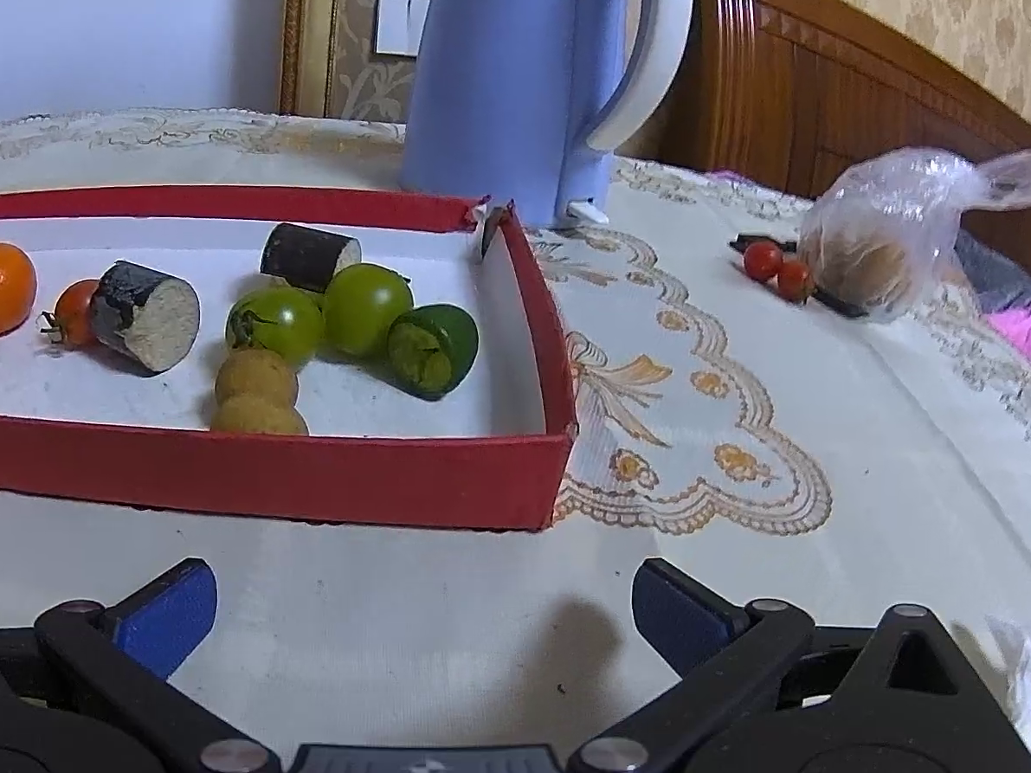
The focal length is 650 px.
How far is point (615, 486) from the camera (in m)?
0.21
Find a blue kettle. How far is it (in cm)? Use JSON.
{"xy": [526, 89], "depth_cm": 35.6}
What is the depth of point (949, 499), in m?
0.22
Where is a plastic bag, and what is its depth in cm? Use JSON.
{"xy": [873, 241], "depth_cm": 32.0}
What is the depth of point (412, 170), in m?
0.43
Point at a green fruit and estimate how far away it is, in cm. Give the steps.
Location: (368, 296)
Edges: (334, 347), (388, 269)
Size in the image = √((388 − 334)² + (347 − 269)²) = 95 px
Real size ≈ 3.6 cm
Distance from the camera = focal length × real size / size in the image = 650 × 3.6 / 95 = 24.6 cm
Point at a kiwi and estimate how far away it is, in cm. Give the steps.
Location: (252, 370)
Edges: (217, 375), (297, 378)
Size in the image = √((297 − 217)² + (378 − 375)²) = 80 px
Real size ≈ 2.6 cm
Distance from the camera = focal length × real size / size in the image = 650 × 2.6 / 80 = 21.1 cm
